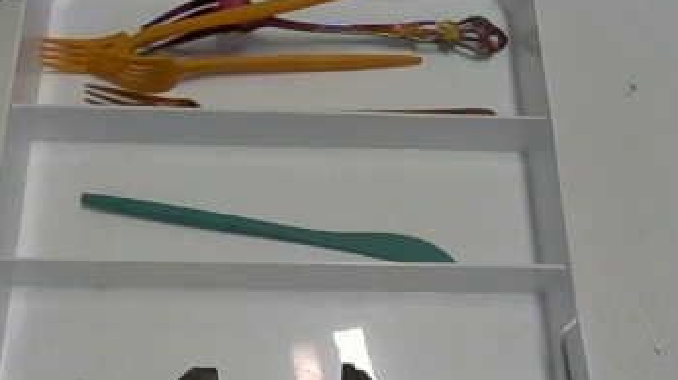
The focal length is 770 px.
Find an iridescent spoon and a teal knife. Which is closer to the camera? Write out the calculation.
Iridescent spoon: pixel (473, 36), depth ~ 42.8 cm
Teal knife: pixel (394, 247), depth ~ 38.2 cm
Depths: 38.2 < 42.8
Closer: teal knife
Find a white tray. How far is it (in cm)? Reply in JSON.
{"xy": [102, 306], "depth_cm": 36.5}
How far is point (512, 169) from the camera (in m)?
0.403
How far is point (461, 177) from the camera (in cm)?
39.9
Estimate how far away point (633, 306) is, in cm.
38.4
